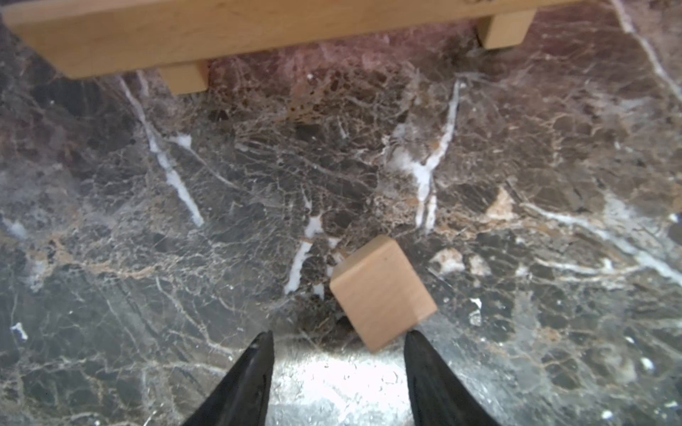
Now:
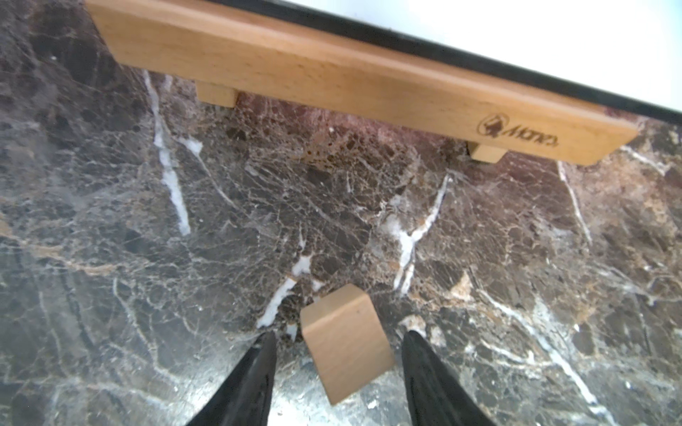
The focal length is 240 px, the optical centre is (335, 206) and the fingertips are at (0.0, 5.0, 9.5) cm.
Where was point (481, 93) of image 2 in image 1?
out of view
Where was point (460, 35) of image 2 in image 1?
out of view
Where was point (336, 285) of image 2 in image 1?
[353, 238]
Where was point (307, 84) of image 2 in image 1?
[240, 24]
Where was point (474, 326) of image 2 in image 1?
[523, 245]
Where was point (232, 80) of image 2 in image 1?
[170, 52]
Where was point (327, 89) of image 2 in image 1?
[261, 21]
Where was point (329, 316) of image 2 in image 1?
[354, 269]
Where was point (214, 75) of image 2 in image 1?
[151, 53]
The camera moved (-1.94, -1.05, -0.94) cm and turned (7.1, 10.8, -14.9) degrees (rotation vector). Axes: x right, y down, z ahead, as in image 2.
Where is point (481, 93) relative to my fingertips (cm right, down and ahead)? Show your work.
In image 1: out of view, so can't triangulate
Estimated depth ≈ 8.3 cm
Right of the camera ≈ 5.1 cm
Down from the camera ≈ -3.7 cm
Offset = (right, down, depth) - fingertips = (5.1, -3.7, 8.3) - (0.0, 5.0, 9.5) = (5.1, -8.7, -1.2) cm
Would closing now pinch that exact spot? no
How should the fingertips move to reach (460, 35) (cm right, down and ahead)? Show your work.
In image 1: out of view, so can't triangulate
Estimated depth ≈ 8.6 cm
Right of the camera ≈ 4.5 cm
Down from the camera ≈ -5.7 cm
Offset = (right, down, depth) - fingertips = (4.5, -5.7, 8.6) - (0.0, 5.0, 9.5) = (4.5, -10.7, -0.9) cm
Would closing now pinch that exact spot? no
